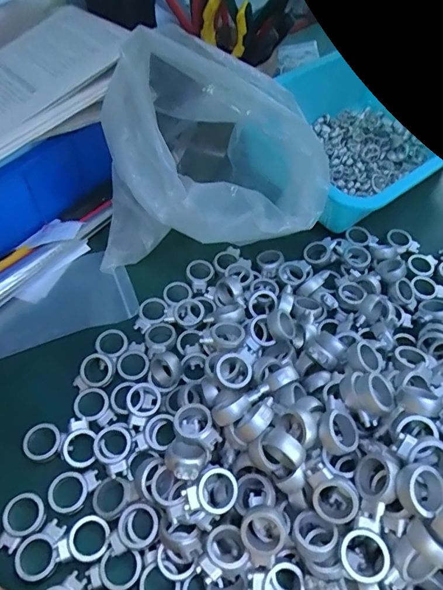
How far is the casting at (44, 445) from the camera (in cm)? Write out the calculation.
Opposite edges: (22, 441), (61, 441)
Actual size: about 2.8 cm
Size in the image = 61 - 22 = 39 px
Focal length: about 430 px
Distance = focal length * actual size / size in the image = 430 * 2.8 / 39 = 30.9 cm
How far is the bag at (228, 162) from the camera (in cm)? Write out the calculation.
Opposite edges: (139, 26), (139, 261)
Actual size: about 19.2 cm
Size in the image = 261 - 26 = 235 px
Distance = focal length * actual size / size in the image = 430 * 19.2 / 235 = 35.1 cm
